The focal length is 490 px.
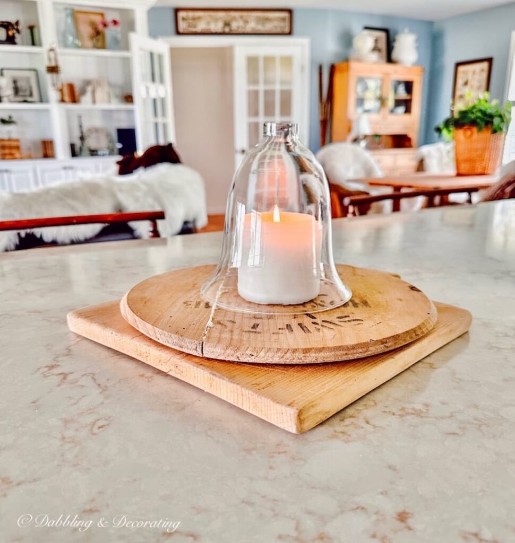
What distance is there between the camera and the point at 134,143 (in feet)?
16.2

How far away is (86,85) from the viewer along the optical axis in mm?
4750

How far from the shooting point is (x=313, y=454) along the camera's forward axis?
0.33 meters

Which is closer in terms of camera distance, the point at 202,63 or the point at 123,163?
the point at 123,163

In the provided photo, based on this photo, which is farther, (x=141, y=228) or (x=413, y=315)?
(x=141, y=228)

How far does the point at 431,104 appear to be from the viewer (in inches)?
243

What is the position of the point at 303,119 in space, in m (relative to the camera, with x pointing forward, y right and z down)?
(5.41, 0.51, -1.69)

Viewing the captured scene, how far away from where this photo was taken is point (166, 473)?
1.01ft

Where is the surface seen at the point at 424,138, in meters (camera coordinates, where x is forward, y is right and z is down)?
(6.30, 2.15, -1.71)

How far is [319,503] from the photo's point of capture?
11.1 inches

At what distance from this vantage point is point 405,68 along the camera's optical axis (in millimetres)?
5590

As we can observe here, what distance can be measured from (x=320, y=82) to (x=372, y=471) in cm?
553

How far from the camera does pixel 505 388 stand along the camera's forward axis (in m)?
0.41

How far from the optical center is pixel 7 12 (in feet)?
14.2

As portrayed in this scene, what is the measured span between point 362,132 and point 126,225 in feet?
12.0

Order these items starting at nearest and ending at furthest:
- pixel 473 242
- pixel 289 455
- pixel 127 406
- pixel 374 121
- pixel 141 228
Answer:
pixel 289 455 → pixel 127 406 → pixel 473 242 → pixel 141 228 → pixel 374 121

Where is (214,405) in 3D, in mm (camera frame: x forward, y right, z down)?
(390, -35, 107)

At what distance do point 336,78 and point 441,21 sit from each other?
1688 millimetres

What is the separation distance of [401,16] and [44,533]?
6504 mm

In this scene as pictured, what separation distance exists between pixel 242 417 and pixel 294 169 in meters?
0.37

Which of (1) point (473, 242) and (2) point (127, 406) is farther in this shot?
(1) point (473, 242)

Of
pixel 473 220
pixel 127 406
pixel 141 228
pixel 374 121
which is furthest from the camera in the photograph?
pixel 374 121

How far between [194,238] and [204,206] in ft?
5.91
